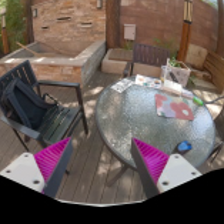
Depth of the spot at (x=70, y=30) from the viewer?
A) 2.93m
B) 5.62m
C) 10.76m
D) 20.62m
A
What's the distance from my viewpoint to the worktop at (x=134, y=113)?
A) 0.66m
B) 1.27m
A
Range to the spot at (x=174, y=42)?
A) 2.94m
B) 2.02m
A
